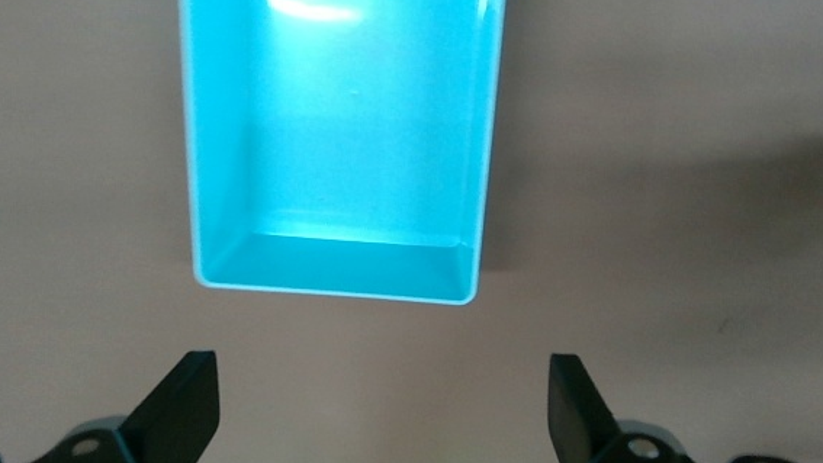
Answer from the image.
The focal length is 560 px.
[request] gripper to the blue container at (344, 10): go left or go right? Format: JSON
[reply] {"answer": "left"}
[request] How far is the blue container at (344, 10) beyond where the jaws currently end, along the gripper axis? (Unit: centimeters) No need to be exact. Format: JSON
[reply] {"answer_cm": 37}
